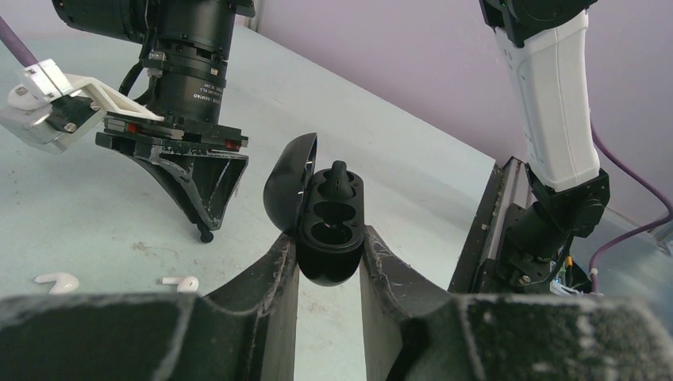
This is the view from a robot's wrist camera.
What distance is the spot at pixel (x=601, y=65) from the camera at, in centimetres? ~59.5 cm
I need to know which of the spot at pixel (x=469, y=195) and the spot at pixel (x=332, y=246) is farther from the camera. The spot at pixel (x=469, y=195)
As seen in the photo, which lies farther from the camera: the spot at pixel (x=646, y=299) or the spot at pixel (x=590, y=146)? The spot at pixel (x=646, y=299)
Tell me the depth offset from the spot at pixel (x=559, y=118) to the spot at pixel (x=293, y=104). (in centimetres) ~29.7 cm
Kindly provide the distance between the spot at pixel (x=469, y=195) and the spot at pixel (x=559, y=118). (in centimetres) ~25.5 cm
